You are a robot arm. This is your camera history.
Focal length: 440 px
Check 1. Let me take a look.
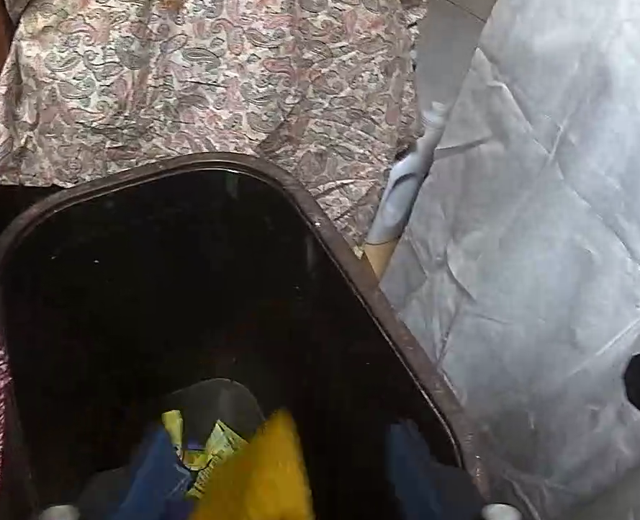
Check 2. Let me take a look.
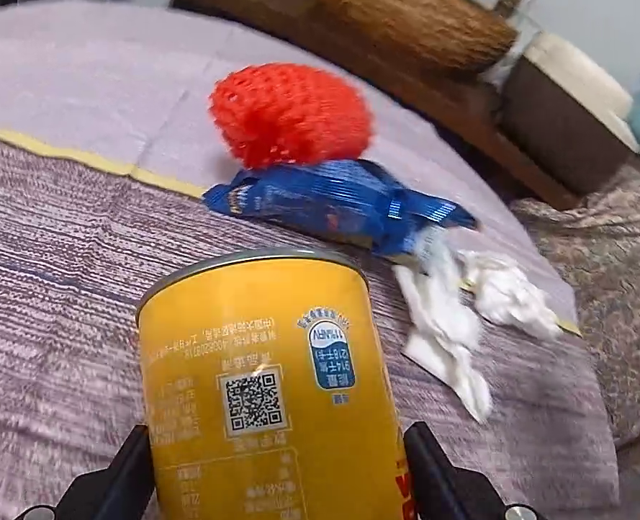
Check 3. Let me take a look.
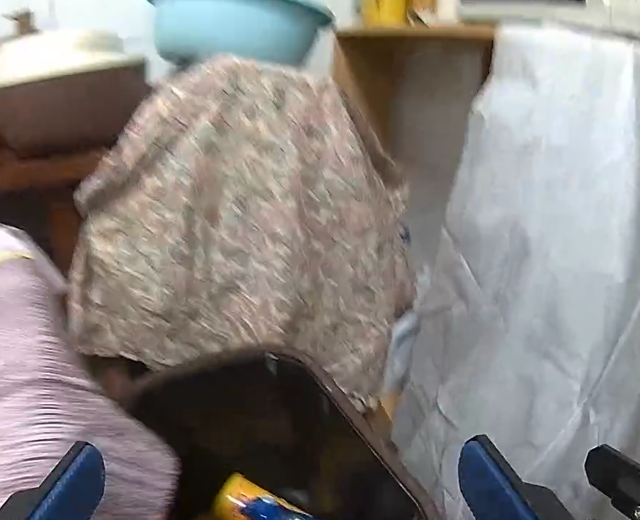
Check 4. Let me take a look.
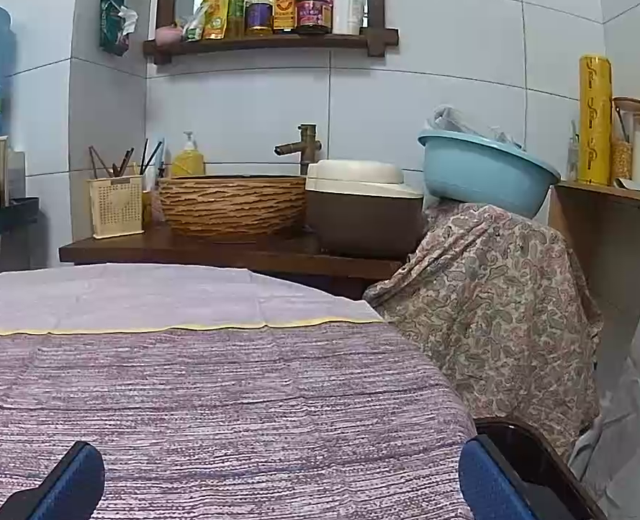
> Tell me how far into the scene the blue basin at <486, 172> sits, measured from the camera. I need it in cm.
86.5 centimetres.
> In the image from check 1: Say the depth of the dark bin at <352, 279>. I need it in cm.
24.1 centimetres.
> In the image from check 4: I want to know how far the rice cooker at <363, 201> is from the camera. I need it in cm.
80.5 centimetres.
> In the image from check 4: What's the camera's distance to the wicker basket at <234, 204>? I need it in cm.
90.2 centimetres.
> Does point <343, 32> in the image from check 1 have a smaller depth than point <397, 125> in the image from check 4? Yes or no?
Yes.
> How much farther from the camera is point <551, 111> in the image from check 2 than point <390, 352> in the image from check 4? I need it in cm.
10.2 centimetres.
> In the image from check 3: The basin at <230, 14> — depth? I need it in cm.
60.6 centimetres.
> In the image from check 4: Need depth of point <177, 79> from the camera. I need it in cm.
126.6 centimetres.
